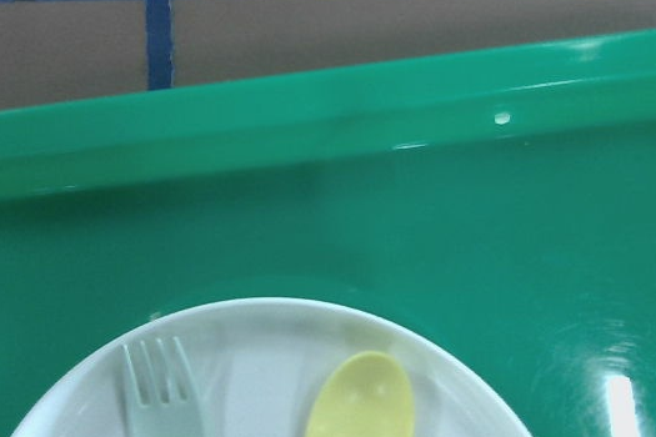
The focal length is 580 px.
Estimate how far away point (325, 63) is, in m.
0.20
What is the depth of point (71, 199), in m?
0.20
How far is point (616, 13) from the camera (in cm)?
20.3
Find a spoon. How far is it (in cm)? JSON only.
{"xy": [362, 410], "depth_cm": 18.3}
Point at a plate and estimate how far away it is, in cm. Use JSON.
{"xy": [263, 356], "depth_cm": 18.6}
